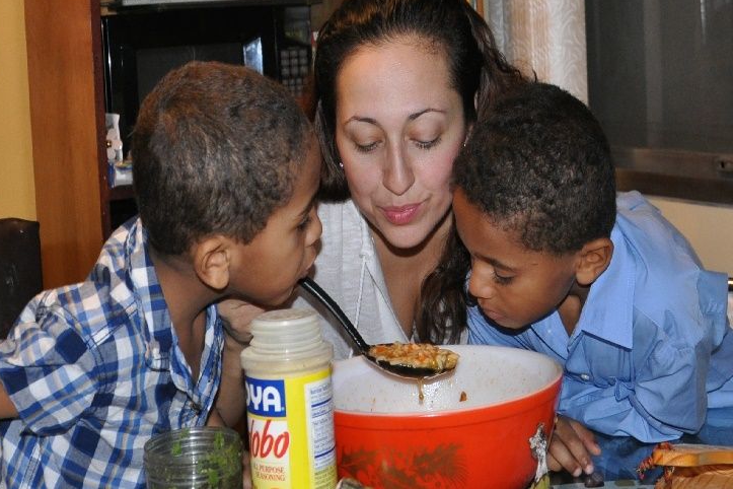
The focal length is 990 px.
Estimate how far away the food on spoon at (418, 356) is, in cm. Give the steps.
Edges: (368, 350), (458, 361)
Actual size across the view ≈ 9.6 cm
Apparent size = √((458 − 368)² + (361 − 350)²) = 91 px
Depth = focal length × actual size ÷ apparent size = 990 × 9.6 ÷ 91 = 104.4 cm
